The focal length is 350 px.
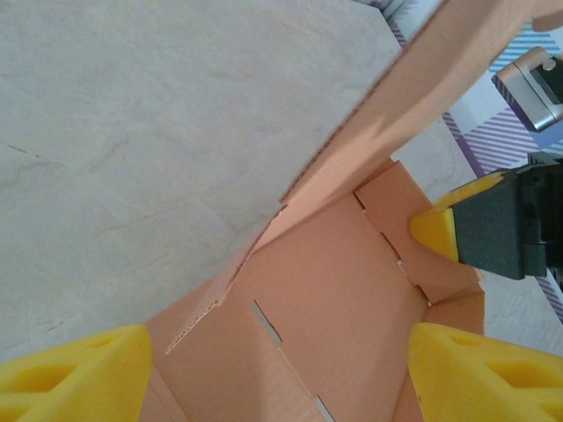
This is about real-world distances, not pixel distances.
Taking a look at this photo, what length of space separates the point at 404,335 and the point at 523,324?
0.336 metres

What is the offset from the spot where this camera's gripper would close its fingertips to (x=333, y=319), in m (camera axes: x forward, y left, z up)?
(0.103, -0.032, -0.026)

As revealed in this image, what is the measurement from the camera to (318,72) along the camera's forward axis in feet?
1.438

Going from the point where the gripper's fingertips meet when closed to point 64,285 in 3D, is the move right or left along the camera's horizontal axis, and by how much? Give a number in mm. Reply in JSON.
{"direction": "left", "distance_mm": 125}

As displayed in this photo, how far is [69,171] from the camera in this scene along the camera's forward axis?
0.753ft

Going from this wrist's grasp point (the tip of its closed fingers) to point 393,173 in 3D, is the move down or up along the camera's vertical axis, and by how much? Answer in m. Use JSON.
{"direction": "up", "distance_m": 0.061}

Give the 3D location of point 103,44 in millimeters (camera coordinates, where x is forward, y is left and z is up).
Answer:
(285, 144, 140)

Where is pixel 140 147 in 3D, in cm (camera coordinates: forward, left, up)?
(26.4, 10.5, 5.0)

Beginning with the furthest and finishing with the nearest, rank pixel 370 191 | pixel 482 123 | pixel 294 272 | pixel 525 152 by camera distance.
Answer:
pixel 482 123
pixel 525 152
pixel 370 191
pixel 294 272

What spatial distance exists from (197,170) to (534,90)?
227 mm

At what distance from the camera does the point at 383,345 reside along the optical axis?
210 mm

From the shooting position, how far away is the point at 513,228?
19.2 cm

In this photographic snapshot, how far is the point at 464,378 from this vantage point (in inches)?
2.65

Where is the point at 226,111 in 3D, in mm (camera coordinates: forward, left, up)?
(327, 47, 96)

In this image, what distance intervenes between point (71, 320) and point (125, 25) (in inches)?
10.07

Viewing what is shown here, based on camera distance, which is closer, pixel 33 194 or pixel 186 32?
pixel 33 194

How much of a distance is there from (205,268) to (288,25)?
13.99 inches

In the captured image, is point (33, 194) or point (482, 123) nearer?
point (33, 194)

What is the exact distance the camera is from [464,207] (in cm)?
20.2

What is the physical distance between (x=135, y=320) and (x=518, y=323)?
467mm

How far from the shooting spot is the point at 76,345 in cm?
7.7

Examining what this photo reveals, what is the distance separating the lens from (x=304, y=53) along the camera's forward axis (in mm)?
441

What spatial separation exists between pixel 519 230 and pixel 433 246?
4.8 centimetres

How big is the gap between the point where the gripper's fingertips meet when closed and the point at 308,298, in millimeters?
101

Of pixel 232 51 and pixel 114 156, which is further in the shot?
pixel 232 51

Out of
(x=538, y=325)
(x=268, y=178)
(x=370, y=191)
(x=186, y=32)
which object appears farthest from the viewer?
(x=538, y=325)

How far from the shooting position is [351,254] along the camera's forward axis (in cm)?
22.6
